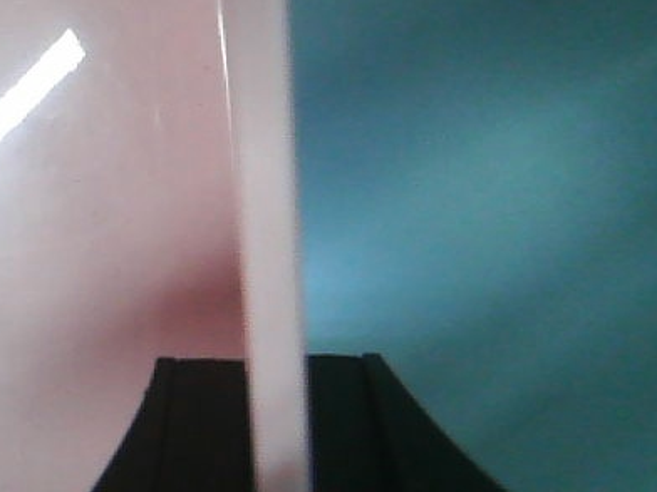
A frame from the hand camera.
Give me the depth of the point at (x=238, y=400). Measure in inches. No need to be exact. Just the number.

4

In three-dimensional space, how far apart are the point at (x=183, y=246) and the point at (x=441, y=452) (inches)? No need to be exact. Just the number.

4

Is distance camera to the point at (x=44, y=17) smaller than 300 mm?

Yes.

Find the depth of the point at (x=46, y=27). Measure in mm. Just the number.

172

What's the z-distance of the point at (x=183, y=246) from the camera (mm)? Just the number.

186

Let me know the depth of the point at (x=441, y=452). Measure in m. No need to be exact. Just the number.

0.09

